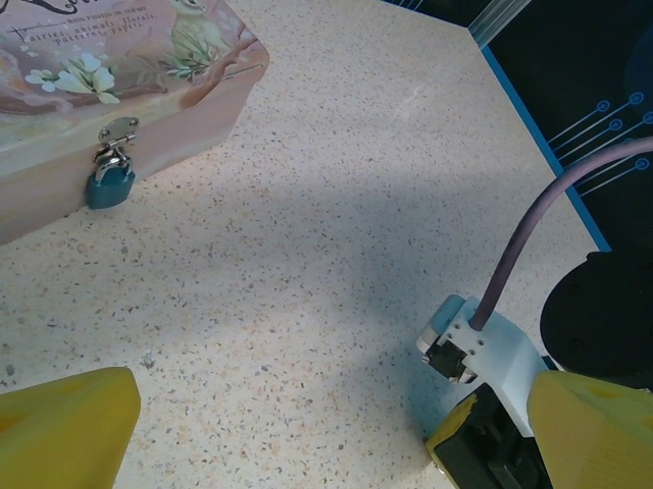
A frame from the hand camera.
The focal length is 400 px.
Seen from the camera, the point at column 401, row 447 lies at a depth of 11.4 inches.
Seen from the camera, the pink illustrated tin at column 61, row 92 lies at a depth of 7.2 inches.
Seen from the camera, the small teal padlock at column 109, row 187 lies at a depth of 9.0 inches.
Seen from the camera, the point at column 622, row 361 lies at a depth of 5.5 inches.
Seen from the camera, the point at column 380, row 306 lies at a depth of 13.3 inches.
